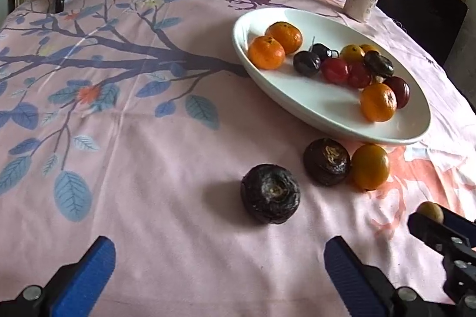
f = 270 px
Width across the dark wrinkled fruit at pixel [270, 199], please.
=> A grasp on the dark wrinkled fruit at pixel [270, 199] requires a jaw opening of about 1.6 inches.
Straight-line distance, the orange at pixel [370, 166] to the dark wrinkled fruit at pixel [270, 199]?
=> The distance from the orange at pixel [370, 166] to the dark wrinkled fruit at pixel [270, 199] is 3.6 inches.
